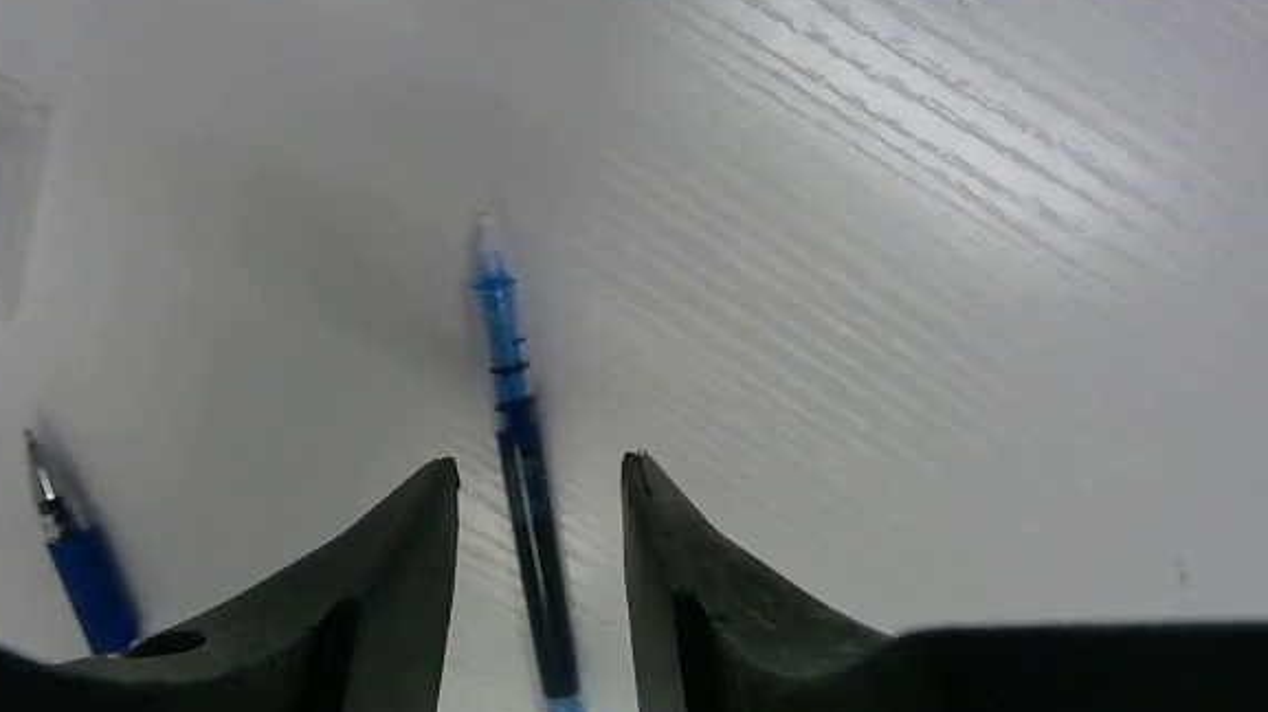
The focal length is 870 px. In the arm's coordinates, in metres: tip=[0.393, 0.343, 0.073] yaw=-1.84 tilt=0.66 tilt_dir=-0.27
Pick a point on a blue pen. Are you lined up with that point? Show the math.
Blue pen: at (517, 420)
Where the gripper would land if lowered straight down: (546, 412)
Error right in the picture ≈ -0.006 m
Error up in the picture ≈ -0.002 m
Picture right, in the arm's axes = (cos(yaw), sin(yaw)) = (cos(-1.84), sin(-1.84)) = (-0.266, -0.964)
Picture up, in the arm's axes = (-sin(yaw), cos(yaw)) = (0.964, -0.266)
Move = error right × picture right + error up × picture up = -0.006 × (-0.266, -0.964) + (-0.002) × (0.964, -0.266) = (0.000, 0.006) m
Goal = tip + move = (0.393, 0.343) + (0.000, 0.006) = (0.393, 0.349) m
Distance to move = √(0.000² + 0.006²) = 0.006 m
Lined up (within 0.02 m)? 0.006 < 0.02, so yes
